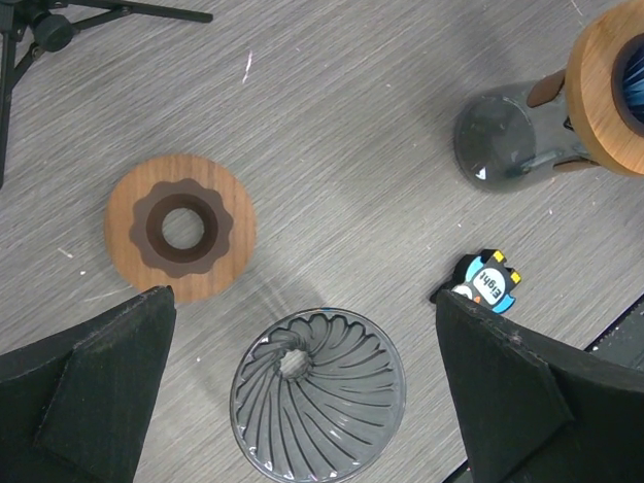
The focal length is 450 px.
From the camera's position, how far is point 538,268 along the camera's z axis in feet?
1.34

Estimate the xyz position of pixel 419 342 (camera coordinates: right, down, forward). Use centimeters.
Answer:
(8.2, 8.5, 37.7)

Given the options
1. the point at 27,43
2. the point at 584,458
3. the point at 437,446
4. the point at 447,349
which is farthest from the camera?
the point at 437,446

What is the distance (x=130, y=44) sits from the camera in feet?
1.02

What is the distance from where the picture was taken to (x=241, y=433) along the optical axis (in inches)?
10.04

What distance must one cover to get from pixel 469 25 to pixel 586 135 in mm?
188

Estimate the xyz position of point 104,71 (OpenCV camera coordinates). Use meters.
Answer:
(-0.153, -0.119, 0.308)

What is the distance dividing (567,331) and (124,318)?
16.49 inches

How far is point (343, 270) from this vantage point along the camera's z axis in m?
0.36

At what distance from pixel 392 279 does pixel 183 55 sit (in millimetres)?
235

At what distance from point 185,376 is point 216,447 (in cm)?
6.0

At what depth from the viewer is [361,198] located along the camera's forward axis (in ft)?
1.18

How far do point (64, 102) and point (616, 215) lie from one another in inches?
19.05

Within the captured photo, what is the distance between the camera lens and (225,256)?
0.31m

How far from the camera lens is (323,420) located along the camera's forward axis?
0.993 ft

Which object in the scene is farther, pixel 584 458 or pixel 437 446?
pixel 437 446

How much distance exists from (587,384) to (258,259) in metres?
0.28

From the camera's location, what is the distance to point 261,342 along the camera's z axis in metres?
0.26

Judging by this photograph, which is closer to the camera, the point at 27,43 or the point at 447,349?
the point at 447,349

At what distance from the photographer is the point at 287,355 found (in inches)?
13.47

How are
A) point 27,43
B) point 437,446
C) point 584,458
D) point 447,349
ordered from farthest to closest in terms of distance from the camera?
1. point 437,446
2. point 27,43
3. point 447,349
4. point 584,458

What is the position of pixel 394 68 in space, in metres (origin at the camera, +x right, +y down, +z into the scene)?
(0.059, -0.142, 0.367)
